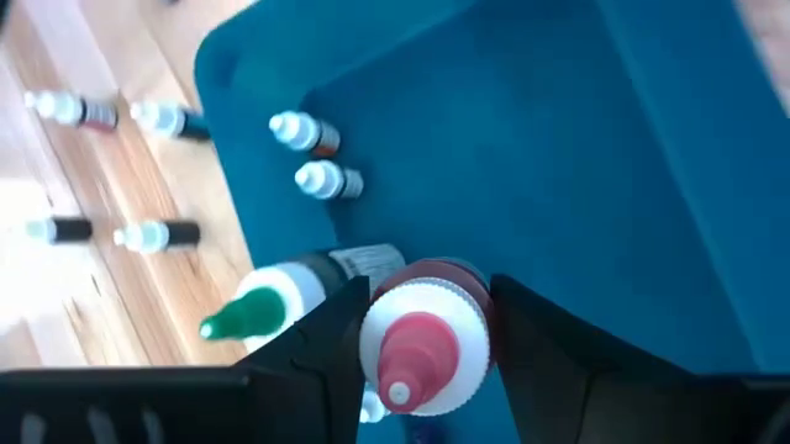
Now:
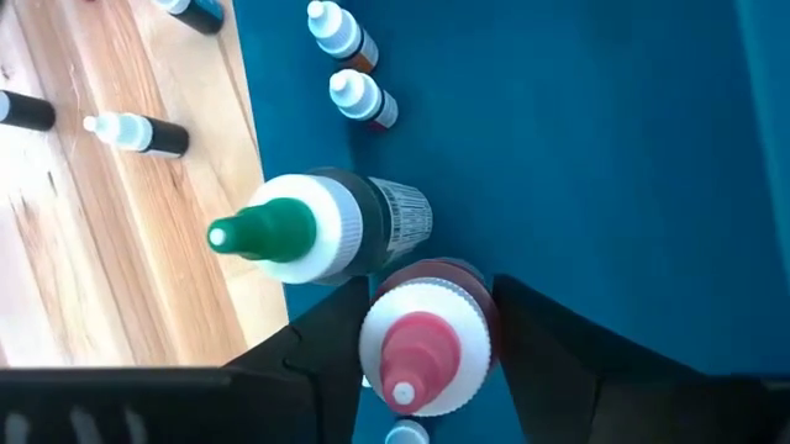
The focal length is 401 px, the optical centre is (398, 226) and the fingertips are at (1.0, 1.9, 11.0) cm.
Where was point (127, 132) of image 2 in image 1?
[149, 238]
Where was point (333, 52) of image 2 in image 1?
[299, 148]
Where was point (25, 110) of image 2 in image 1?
[68, 230]
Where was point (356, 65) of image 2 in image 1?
[319, 155]
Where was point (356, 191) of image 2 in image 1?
[314, 272]
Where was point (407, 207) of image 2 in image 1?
[371, 268]
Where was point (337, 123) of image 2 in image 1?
[313, 204]
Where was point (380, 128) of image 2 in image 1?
[350, 199]
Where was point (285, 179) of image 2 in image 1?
[260, 273]
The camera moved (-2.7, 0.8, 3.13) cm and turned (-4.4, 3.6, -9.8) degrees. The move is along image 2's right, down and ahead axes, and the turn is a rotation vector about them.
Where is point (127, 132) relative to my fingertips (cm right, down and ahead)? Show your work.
Match in image 1: (149, 238)
Lens distortion: small
Without the rotation = (149, 238) rotated by (4.4, -3.6, 9.8) degrees = (116, 160)
Shift in y = 160 − 132 = 28 px
Pixels from centre = 160 − 226 = -66 px
Depth = (focal length × move down − pixels from centre × move ahead) ÷ shift = (401 × 0.8 − (-66) × 3.13) ÷ 28 = (320.8 − (-206.58)) ÷ 28 = 527.38 ÷ 28 = 18.8 cm
Right of the camera = (x − centre x) × depth ÷ focal length = (127 − 398) × 18.8 ÷ 401 = -12.7 cm
Down from the camera = (y − centre y) × depth ÷ focal length = (132 − 226) × 18.8 ÷ 401 = -4.4 cm
Offset = (right, down, depth) − fingertips = (-12.7, -4.4, 18.8) − (1.0, 1.9, 11.0) = (-13.7, -6.3, 7.8) cm
If I closed now, would that point be between the fingertips? no
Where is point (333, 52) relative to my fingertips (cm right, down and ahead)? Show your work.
Match in image 1: (299, 148)
Lens distortion: small
Without the rotation = (299, 148) rotated by (4.4, -3.6, 9.8) degrees = (288, 95)
Shift in x = 288 − 333 = -45 px
Pixels from centre = 288 − 398 = -110 px
Depth = (focal length × move right − pixels from centre × move ahead) ÷ shift = (401 × (-2.7) − (-110) × 3.13) ÷ (-45) = (-1082.7 − (-344.3)) ÷ (-45) = -738.4 ÷ (-45) = 16.4 cm
Right of the camera = (x − centre x) × depth ÷ focal length = (333 − 398) × 16.4 ÷ 401 = -2.7 cm
Down from the camera = (y − centre y) × depth ÷ focal length = (52 − 226) × 16.4 ÷ 401 = -7.1 cm
Offset = (right, down, depth) − fingertips = (-2.7, -7.1, 16.4) − (1.0, 1.9, 11.0) = (-3.7, -9.0, 5.4) cm
If I closed now, would that point be between the fingertips? no
